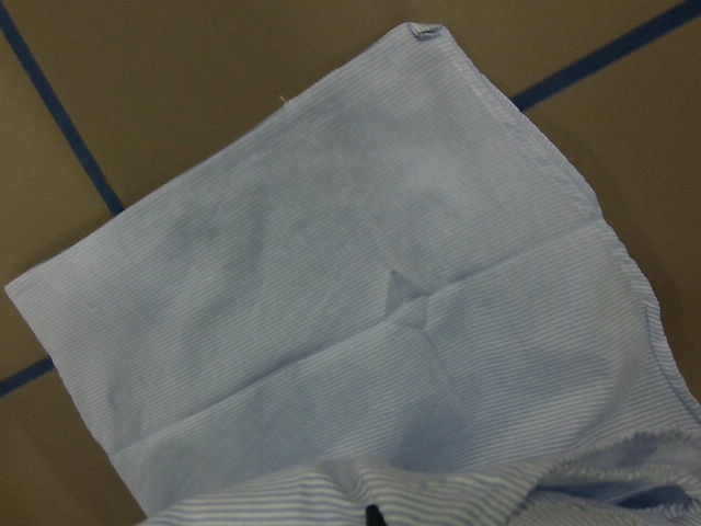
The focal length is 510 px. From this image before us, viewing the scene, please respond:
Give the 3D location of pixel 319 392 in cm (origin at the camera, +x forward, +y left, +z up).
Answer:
(31.2, 2.0, -8.1)

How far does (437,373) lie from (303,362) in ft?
0.268

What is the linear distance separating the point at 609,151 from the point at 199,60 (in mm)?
235

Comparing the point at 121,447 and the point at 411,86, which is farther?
the point at 121,447

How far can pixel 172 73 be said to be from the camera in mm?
299

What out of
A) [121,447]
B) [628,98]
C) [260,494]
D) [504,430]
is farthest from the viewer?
[121,447]

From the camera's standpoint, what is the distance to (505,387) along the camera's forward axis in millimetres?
290

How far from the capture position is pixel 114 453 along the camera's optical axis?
358 mm

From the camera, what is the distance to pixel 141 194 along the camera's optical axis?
0.316 m

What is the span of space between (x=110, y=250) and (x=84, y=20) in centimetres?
13.9

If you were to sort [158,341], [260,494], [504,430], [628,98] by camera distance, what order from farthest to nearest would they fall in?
[158,341]
[504,430]
[628,98]
[260,494]

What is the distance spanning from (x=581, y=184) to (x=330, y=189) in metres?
0.137

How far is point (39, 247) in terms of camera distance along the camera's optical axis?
1.102 feet

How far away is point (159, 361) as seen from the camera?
0.332m

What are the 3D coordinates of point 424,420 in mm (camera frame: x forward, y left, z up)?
(299, -43, -94)

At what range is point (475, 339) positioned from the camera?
287 millimetres

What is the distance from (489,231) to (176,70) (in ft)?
0.669

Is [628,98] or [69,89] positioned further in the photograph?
[69,89]

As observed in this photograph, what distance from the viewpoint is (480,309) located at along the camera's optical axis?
28.5 centimetres

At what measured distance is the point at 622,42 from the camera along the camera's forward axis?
0.259m

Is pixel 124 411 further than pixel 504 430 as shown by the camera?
Yes

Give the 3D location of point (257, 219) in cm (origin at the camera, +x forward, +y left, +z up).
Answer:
(30.1, 5.6, 2.5)
